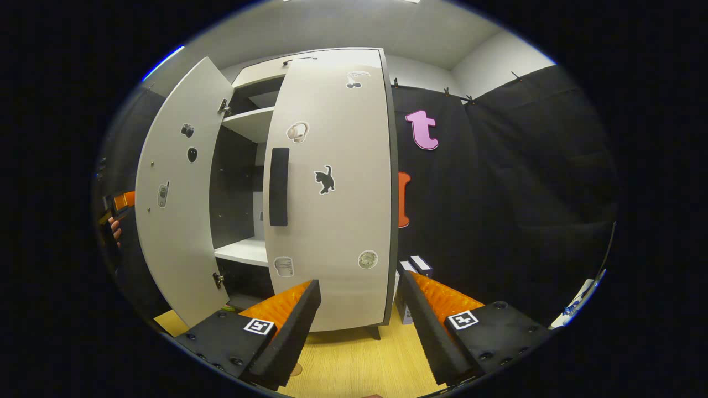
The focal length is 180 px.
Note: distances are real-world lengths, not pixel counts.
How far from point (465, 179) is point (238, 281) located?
1.348m

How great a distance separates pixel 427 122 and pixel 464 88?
2.517 ft

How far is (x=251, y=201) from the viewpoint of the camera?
27.38 inches

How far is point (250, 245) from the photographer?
0.550 metres

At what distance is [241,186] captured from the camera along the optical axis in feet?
1.997

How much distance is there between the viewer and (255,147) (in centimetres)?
68.0

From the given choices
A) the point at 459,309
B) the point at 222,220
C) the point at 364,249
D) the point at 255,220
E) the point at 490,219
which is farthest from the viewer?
the point at 490,219

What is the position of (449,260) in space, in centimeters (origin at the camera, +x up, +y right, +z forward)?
(-39.9, 59.3, 93.6)

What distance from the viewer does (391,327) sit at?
54.8 centimetres

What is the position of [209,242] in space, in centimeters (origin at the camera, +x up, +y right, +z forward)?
(-13.8, -44.9, 39.9)

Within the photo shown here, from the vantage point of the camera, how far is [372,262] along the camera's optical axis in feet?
1.196

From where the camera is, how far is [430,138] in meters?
0.963

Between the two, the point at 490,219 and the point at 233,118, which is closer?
the point at 233,118

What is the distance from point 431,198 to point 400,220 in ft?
0.783

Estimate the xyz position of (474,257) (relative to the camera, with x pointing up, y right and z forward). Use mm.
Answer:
(-406, 801, 930)

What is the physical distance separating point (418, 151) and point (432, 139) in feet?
0.513

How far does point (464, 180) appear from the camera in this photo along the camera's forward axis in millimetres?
952

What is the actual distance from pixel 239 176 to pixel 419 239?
961 millimetres

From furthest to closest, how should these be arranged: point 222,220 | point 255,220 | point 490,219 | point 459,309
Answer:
point 490,219, point 255,220, point 222,220, point 459,309

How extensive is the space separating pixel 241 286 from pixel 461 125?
1.655m

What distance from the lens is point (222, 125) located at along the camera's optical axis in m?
0.415

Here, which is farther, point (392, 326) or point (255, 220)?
point (255, 220)

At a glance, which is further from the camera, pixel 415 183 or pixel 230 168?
pixel 415 183
